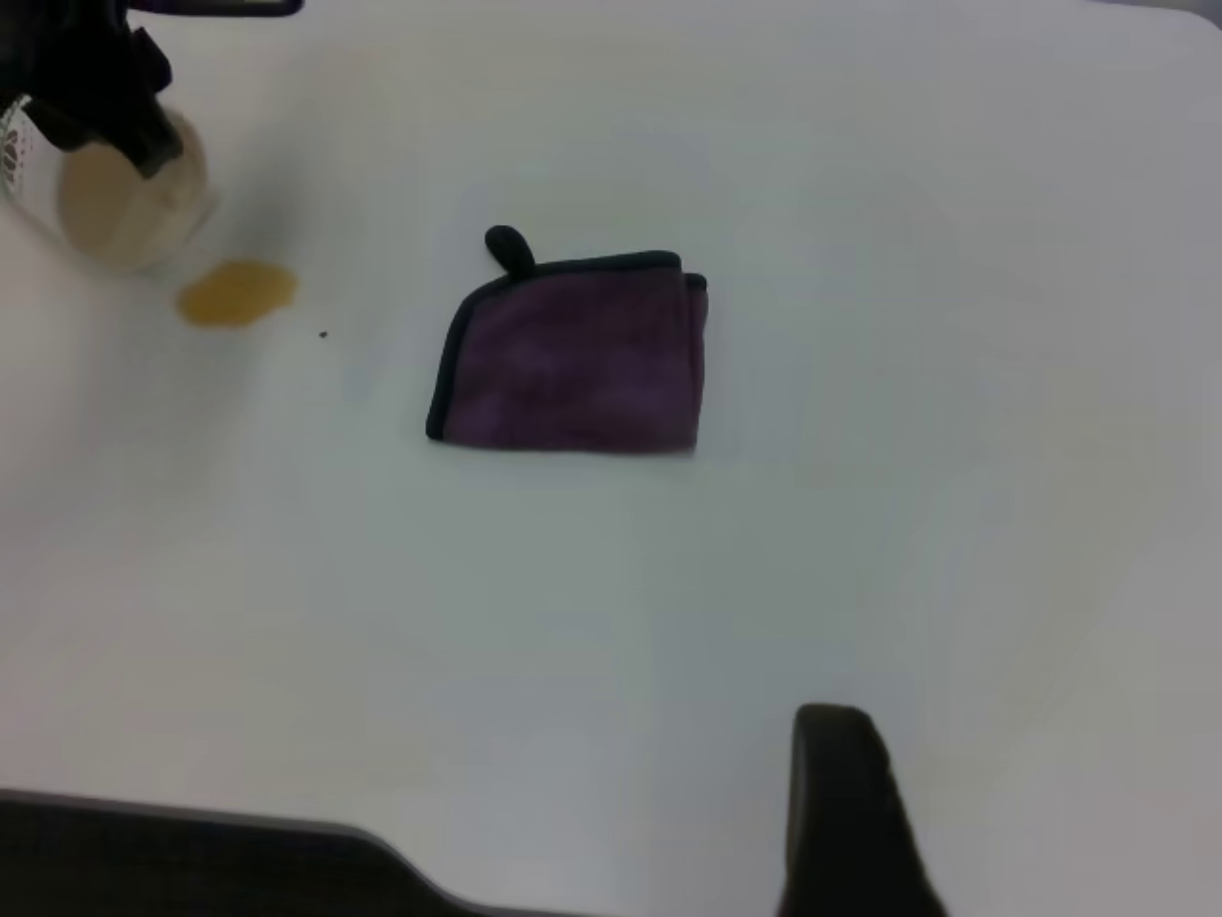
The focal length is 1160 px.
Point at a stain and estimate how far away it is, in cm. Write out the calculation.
Position in the image: (239, 291)
Opposite edges: (186, 319), (285, 269)
Span in the image = sqrt((285 - 186)^2 + (319 - 269)^2) = 111 px
Actual span ≈ 5.7 cm
Distance = focal length * actual span / span in the image = 1160 * 5.7 / 111 = 59.6 cm
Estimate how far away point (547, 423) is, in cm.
55.9
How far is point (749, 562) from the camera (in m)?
0.529
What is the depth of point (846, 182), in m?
0.660
